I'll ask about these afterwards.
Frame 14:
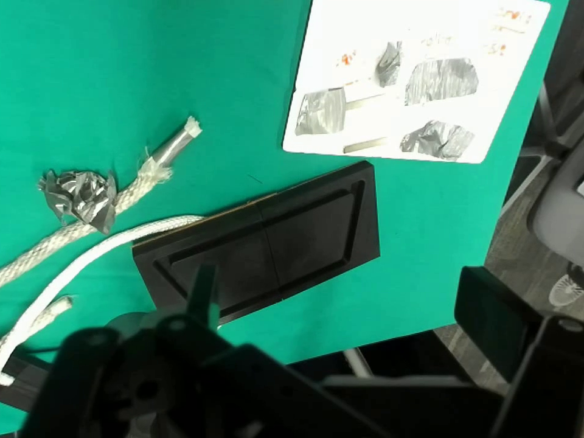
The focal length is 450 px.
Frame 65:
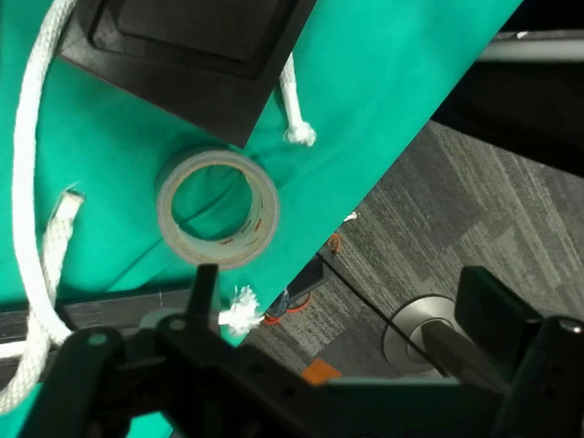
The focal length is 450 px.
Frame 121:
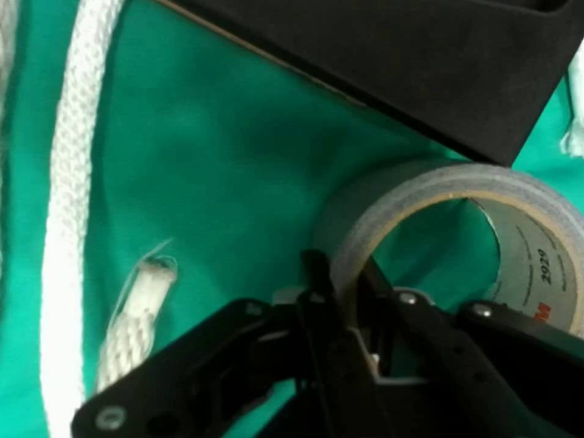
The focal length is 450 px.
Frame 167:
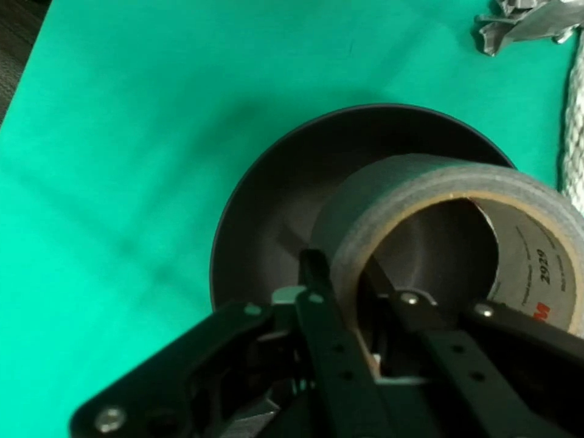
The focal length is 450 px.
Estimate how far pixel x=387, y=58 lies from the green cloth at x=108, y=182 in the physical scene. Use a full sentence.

The real-world distance between the green cloth at x=108, y=182 and pixel x=387, y=58 is approximately 18.7 centimeters.

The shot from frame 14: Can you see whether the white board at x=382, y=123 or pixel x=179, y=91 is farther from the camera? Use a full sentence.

Of the white board at x=382, y=123 and pixel x=179, y=91, the camera is farther from the white board at x=382, y=123.

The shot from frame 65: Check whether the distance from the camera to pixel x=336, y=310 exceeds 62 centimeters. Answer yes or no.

yes

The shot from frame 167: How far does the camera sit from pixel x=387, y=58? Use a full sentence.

Seen from the camera, pixel x=387, y=58 lies at a depth of 26.9 centimeters.

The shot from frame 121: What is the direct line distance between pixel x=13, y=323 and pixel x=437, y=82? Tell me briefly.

The estimated distance from pixel x=437, y=82 to pixel x=13, y=323 is 18.8 centimeters.

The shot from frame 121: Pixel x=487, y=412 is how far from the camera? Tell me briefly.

Pixel x=487, y=412 has a depth from the camera of 7.9 centimeters.

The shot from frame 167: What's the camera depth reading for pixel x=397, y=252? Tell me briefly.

The camera sees pixel x=397, y=252 at a depth of 28.9 centimeters.

